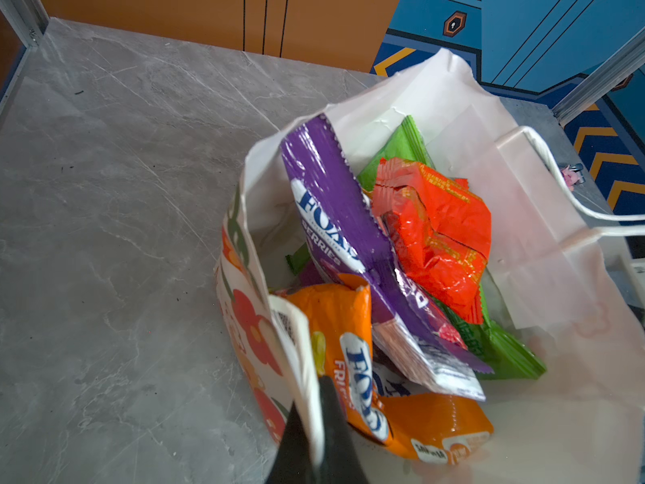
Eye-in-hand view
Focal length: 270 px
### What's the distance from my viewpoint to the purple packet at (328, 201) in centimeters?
10.7 centimetres

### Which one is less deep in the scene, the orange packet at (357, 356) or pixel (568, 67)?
The orange packet at (357, 356)

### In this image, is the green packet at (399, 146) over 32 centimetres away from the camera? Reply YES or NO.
NO

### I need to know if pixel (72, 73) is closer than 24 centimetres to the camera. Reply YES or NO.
NO

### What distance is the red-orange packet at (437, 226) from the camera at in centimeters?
15.6 centimetres

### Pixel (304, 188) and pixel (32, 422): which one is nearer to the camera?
Pixel (304, 188)

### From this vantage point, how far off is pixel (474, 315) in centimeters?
16.1 centimetres

